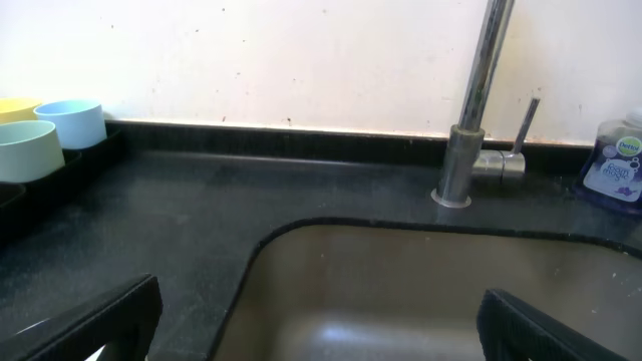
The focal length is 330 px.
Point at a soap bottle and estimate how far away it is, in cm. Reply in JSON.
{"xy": [617, 159], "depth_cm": 38.6}
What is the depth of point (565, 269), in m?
0.328
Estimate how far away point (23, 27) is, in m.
0.469
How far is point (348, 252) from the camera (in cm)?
34.0
